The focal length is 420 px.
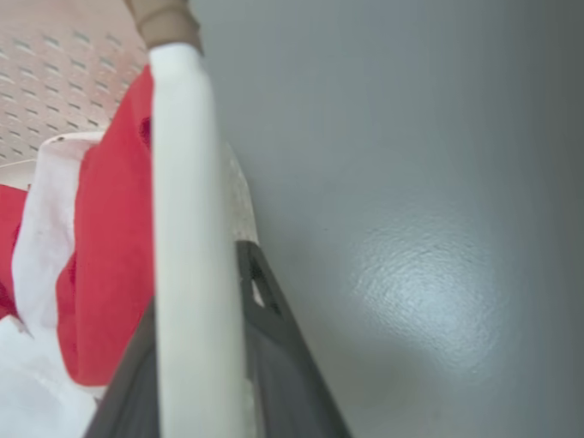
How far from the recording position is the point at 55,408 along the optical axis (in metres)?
0.150

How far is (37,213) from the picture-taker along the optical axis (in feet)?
0.532

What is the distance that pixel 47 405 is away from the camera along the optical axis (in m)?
0.150

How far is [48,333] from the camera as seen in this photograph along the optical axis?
0.150m

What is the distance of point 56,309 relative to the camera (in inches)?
5.88

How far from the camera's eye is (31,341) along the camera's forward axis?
149mm

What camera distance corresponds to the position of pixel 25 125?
185mm

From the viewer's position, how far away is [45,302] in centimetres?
15.2
